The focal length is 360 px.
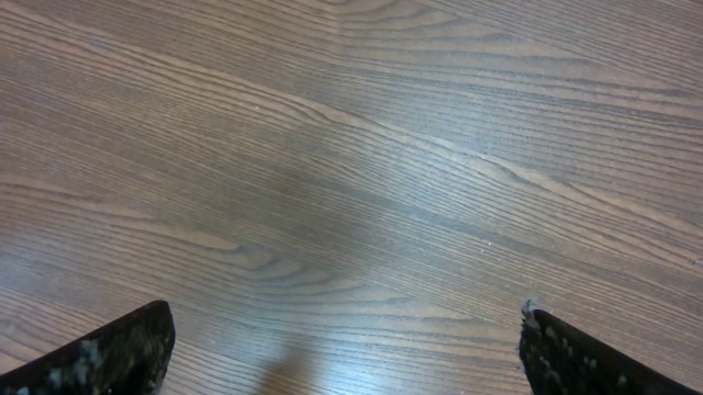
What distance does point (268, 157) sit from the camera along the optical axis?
362mm

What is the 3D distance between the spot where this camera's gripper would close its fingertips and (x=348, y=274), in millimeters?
278

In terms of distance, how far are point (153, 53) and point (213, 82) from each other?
0.068 meters

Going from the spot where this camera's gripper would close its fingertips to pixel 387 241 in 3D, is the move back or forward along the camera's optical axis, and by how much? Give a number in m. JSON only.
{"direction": "forward", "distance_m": 0.272}

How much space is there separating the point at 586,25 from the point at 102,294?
56.7cm

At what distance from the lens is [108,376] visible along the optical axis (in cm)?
7.1

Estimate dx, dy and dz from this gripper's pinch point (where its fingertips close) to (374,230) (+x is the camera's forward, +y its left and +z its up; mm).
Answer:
(271, -23, 0)

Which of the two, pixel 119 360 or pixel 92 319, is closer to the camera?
pixel 119 360

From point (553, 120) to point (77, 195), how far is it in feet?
1.621

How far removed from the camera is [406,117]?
0.358 metres

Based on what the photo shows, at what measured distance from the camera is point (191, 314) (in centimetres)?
37.5

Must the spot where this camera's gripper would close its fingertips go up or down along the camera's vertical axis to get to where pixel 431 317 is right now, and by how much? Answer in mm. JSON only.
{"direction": "down", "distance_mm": 91}

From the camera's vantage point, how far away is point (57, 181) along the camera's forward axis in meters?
0.368

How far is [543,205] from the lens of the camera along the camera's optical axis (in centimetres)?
36.2

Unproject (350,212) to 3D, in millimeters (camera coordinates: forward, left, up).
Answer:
(365, 2, -15)

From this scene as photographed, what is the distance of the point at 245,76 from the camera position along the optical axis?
357 mm

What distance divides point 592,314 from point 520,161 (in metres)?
0.178

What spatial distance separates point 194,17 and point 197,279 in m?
0.267

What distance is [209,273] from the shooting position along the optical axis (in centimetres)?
37.2

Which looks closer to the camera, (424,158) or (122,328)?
(122,328)

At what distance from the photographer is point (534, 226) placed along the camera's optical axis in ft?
1.193

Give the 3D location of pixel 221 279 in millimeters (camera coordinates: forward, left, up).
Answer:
(372, 137, -85)

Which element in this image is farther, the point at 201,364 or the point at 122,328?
the point at 201,364

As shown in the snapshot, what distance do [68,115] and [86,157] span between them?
0.046m

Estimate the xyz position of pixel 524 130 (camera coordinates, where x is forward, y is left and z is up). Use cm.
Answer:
(35.7, -17.3, 6.8)
